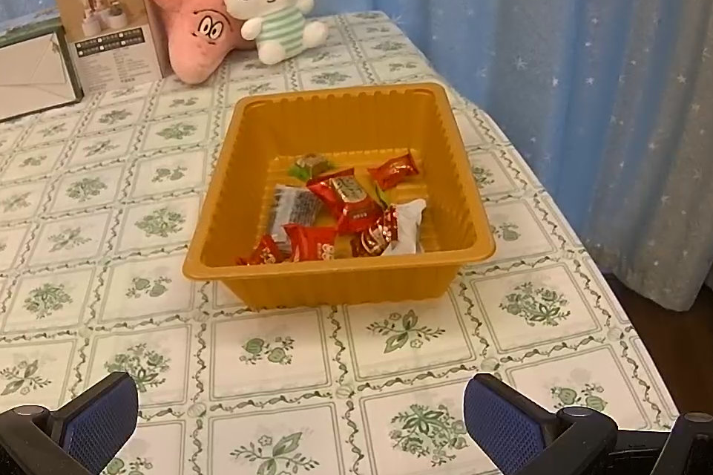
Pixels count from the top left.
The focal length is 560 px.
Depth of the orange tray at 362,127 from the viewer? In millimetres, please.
Seen from the camera, the orange tray at 362,127 lies at a depth of 577 millimetres.

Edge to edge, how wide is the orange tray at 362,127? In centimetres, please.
The physical width of the orange tray at 362,127 comes out to 21.6 centimetres.

